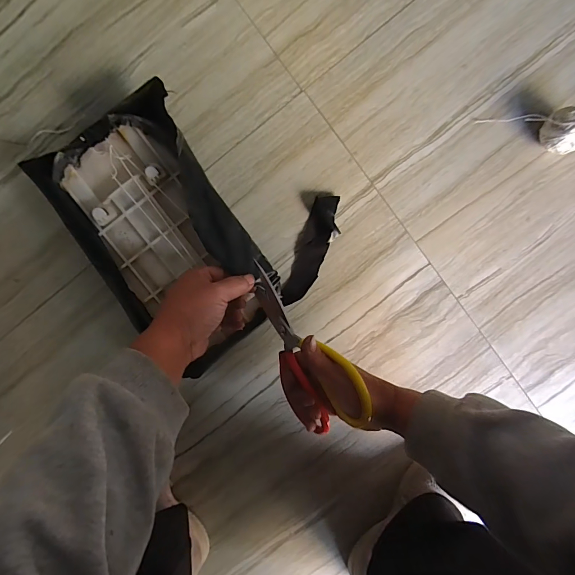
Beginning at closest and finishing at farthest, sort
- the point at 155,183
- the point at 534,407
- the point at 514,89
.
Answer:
1. the point at 155,183
2. the point at 514,89
3. the point at 534,407

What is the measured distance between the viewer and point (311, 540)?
20.11 inches

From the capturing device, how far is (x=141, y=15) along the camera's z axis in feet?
1.382

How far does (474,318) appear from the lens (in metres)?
0.475

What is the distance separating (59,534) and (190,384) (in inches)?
10.66

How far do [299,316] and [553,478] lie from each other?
290 mm

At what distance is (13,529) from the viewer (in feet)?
0.635

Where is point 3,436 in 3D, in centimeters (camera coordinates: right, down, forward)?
(-38.0, 19.8, 47.4)

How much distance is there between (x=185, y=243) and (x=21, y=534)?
0.290m

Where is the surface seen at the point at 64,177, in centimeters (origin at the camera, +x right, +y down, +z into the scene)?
(-25.2, -12.5, 40.1)

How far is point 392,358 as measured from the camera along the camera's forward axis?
47.7 centimetres

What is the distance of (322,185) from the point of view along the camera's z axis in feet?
1.465

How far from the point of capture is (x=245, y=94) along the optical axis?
433 mm

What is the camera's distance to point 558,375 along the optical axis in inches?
19.23

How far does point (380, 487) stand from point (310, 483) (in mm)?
96

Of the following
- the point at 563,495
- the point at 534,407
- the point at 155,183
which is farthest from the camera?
the point at 534,407

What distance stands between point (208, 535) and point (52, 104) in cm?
60.1

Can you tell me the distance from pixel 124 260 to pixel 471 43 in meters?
0.489

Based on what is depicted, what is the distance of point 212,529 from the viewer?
504 mm

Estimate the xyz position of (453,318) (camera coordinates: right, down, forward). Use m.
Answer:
(0.222, 0.042, 0.475)

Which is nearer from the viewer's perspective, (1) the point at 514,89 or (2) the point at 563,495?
(2) the point at 563,495

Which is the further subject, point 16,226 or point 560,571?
point 16,226

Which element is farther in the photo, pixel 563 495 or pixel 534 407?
pixel 534 407
